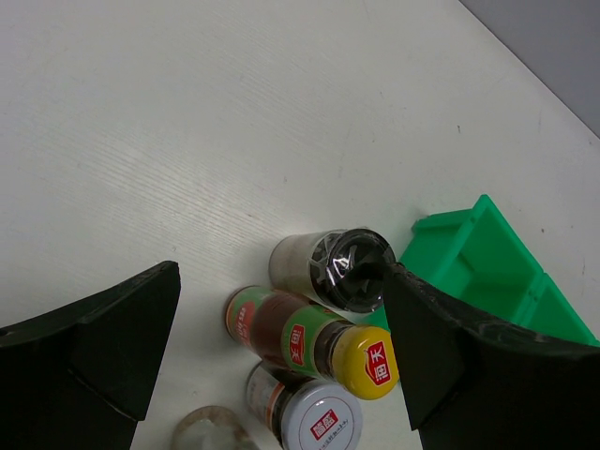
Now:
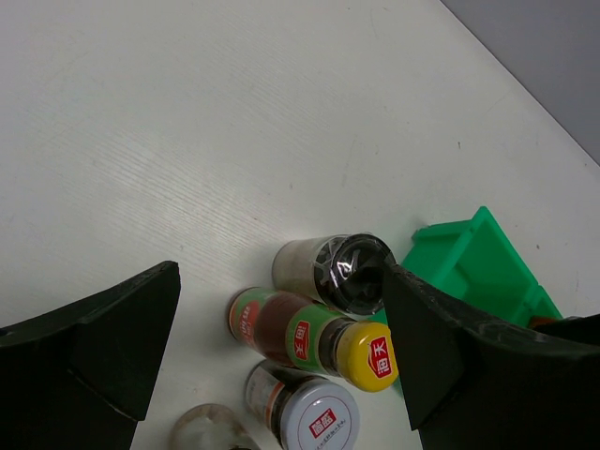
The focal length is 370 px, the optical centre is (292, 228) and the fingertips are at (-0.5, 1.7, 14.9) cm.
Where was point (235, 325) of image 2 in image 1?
[232, 327]
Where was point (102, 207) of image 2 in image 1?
[89, 211]
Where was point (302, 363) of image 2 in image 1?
[299, 368]
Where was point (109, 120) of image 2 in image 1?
[92, 120]
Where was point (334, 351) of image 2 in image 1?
[329, 357]
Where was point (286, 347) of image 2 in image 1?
[282, 351]
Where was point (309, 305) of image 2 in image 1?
[305, 306]
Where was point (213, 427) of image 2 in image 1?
[214, 430]
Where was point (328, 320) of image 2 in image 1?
[324, 323]
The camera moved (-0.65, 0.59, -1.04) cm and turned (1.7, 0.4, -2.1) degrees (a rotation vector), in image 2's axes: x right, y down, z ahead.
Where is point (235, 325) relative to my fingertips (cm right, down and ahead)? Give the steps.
Same point in image 1: (232, 327)
Lens distortion: small, but there's too little parallax to triangulate reliably
Estimated depth ≈ 30.7 cm
Right of the camera = (x - centre x) · depth / focal length = (235 - 292) · 30.7 / 370 = -4.7 cm
Down from the camera = (y - centre y) · depth / focal length = (325 - 228) · 30.7 / 370 = 8.0 cm
Offset = (right, down, depth) - fingertips = (-4.7, 8.0, 30.7) - (-0.5, 1.7, 14.9) = (-4.2, 6.3, 15.8) cm
Between the fingers? no
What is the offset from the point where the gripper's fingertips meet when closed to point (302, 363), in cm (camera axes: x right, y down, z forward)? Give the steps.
Same point in image 1: (299, 368)
Lens distortion: small
Without the rotation = (299, 368) rotated by (-1.7, -0.4, 2.1) degrees = (291, 381)
Parallax in y = 381 - 363 = 18 px
Pixels from centre = 381 - 228 = 153 px
Depth = (focal length · move down - pixels from centre · move ahead) / parallax = (370 · 0.59 - 153 · (-1.04)) / 18 = (218.3 - (-159.12)) / 18 = 377.42 / 18 = 21.0 cm
Right of the camera = (x - centre x) · depth / focal length = (302 - 292) · 21.0 / 370 = 0.6 cm
Down from the camera = (y - centre y) · depth / focal length = (363 - 228) · 21.0 / 370 = 7.7 cm
Offset = (right, down, depth) - fingertips = (0.6, 7.7, 21.0) - (-0.5, 1.7, 14.9) = (1.1, 6.0, 6.1) cm
Between the fingers? no
